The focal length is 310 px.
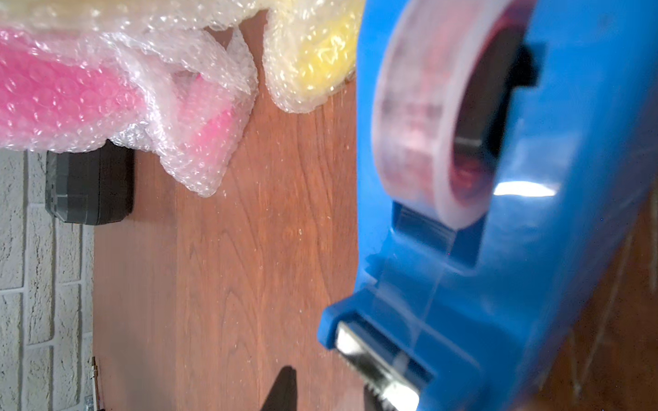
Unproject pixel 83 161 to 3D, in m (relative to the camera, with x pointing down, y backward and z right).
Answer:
(-0.048, -0.374, -0.293)

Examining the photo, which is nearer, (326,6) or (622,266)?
(622,266)

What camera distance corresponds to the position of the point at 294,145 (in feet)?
0.534

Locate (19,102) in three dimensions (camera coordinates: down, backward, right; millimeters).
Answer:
(-46, -152, -150)

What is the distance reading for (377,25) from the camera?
0.210 feet

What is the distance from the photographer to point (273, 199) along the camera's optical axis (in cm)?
17.6

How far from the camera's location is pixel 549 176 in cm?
4.7

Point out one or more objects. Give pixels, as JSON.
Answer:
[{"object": "blue tape dispenser", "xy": [575, 176]}, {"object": "pink wine glass", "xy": [2, 86]}, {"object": "yellow wine glass", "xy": [321, 58]}]

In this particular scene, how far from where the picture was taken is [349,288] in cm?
13.3

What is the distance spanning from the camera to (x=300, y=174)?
159 millimetres

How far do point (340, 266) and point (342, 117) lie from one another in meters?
0.062

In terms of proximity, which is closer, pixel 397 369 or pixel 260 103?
pixel 397 369

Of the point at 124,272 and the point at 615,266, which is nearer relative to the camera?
the point at 615,266

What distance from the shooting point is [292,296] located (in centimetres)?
16.3

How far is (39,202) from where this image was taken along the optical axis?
65.3 cm

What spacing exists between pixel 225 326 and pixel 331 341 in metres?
0.165

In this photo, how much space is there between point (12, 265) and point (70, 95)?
27.28 inches

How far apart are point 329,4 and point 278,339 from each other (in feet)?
0.496
